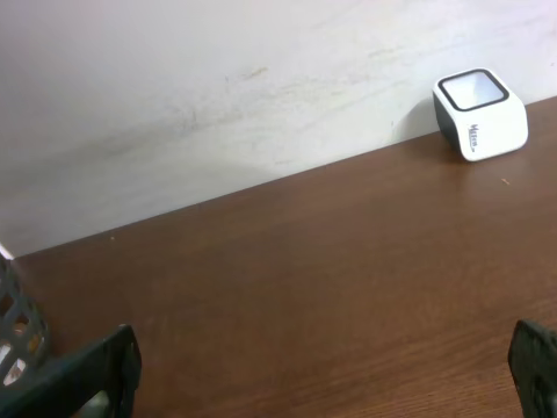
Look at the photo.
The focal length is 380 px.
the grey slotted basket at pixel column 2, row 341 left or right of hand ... left
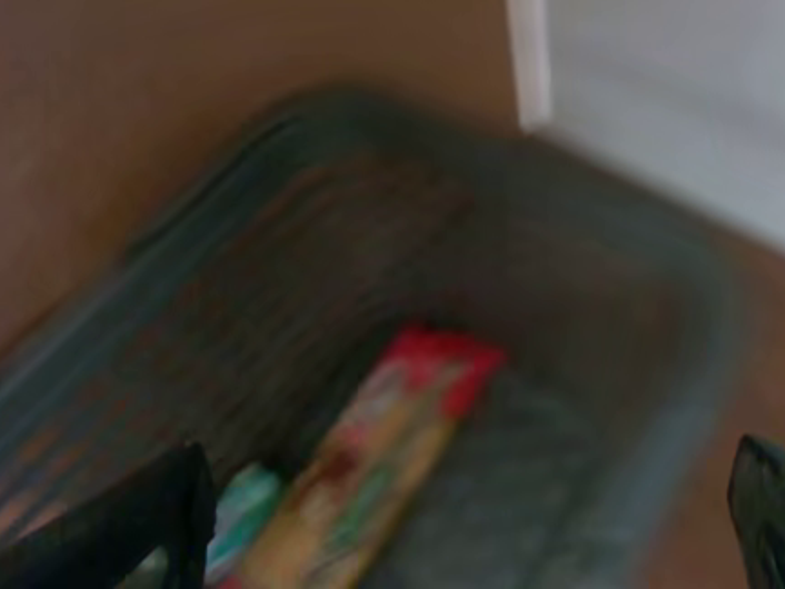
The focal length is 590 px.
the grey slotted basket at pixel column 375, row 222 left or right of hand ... left
